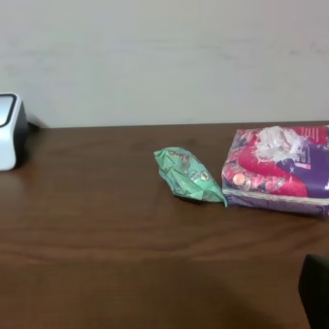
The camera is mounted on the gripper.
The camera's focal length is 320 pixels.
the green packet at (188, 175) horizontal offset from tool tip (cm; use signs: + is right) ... 6.5
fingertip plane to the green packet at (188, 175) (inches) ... 11.3
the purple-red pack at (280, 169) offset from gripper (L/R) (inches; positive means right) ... 6.5
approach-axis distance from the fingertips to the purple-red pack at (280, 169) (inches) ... 10.2
